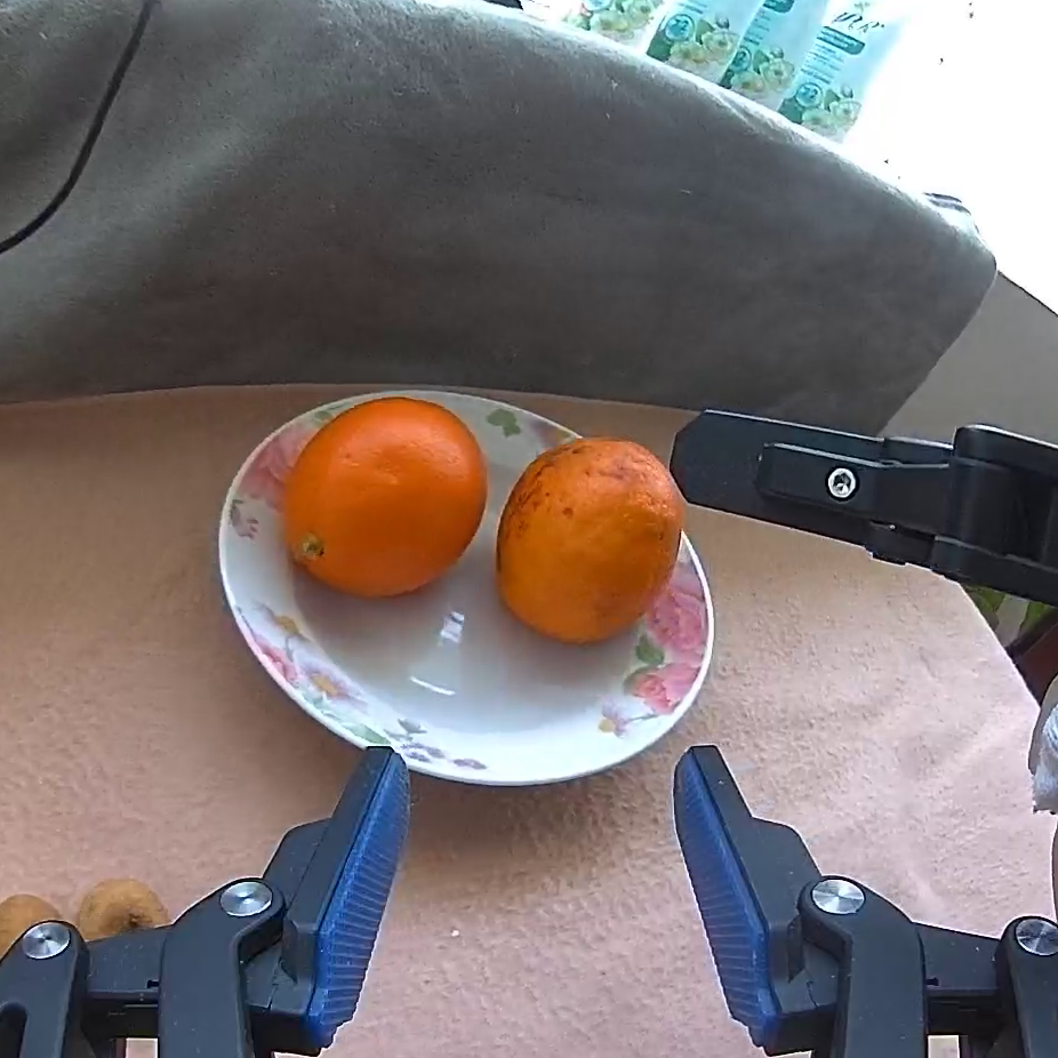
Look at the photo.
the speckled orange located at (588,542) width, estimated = 0.060 m.
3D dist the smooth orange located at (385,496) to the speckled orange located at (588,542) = 0.064 m.
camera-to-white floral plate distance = 0.206 m.
